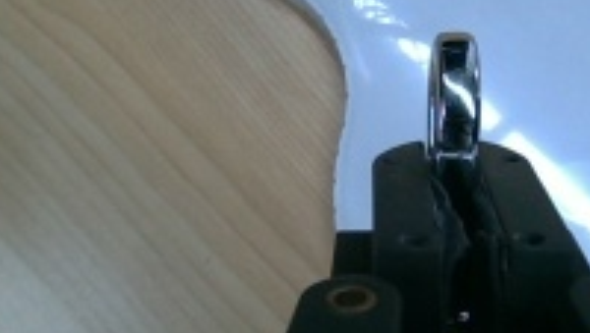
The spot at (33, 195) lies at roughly 25.9 cm from the camera.
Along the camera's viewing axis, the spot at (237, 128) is 24.8 cm out.
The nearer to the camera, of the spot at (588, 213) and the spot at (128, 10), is the spot at (588, 213).
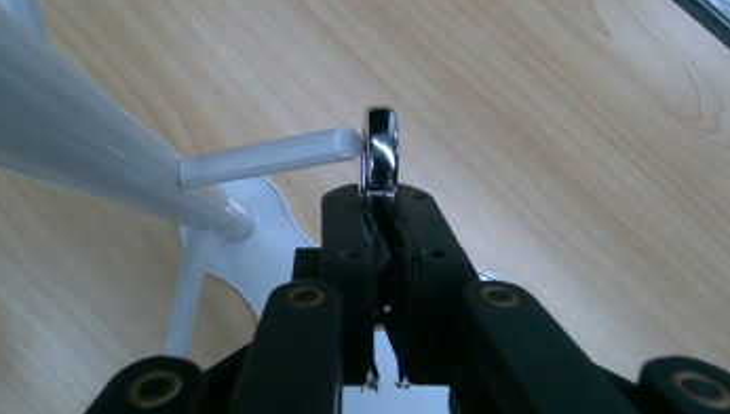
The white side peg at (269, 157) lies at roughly 10.2 cm from the camera.
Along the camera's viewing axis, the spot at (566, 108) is 27.5 cm out.
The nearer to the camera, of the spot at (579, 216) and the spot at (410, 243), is the spot at (410, 243).
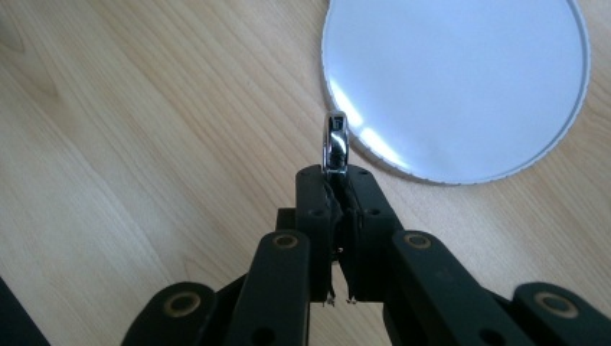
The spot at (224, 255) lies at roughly 20.2 cm from the camera.
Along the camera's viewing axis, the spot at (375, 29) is 20.2 cm out.
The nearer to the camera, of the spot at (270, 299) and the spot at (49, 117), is the spot at (270, 299).
